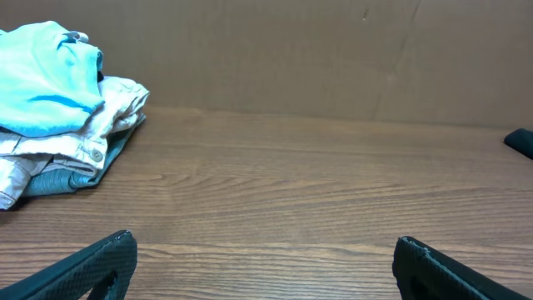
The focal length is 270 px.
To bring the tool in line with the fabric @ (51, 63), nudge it left.
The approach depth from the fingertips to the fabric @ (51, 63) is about 10 inches.
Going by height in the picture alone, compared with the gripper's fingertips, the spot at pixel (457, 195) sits higher.
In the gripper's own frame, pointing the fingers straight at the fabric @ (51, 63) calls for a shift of 10 inches to the left and 1 inch up.
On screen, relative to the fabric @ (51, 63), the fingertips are lower.
